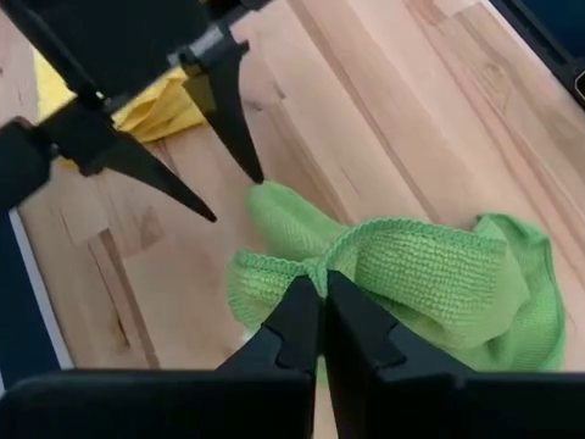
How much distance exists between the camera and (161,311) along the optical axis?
0.968ft

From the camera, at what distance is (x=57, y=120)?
177 mm

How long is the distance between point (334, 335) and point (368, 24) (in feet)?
1.060

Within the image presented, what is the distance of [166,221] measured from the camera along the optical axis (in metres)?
0.315

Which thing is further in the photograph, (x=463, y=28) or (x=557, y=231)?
(x=463, y=28)

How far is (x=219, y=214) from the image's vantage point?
1.018ft

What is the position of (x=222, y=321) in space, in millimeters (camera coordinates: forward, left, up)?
(287, 51, -74)

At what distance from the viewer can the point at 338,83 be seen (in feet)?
1.076

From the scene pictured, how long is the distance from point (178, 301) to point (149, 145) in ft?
0.450

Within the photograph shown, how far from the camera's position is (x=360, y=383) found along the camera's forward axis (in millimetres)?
70

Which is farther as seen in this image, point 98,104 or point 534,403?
point 98,104

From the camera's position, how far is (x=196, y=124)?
0.335 meters

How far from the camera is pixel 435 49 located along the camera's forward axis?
324mm

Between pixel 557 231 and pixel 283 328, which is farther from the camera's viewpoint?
pixel 557 231

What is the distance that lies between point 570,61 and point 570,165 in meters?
0.085

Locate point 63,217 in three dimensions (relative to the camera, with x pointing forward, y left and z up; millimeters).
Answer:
(328, 193, 1)

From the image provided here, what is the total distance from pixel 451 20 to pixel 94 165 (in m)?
0.303

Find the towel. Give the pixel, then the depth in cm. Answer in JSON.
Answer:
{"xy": [322, 271], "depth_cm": 10.3}
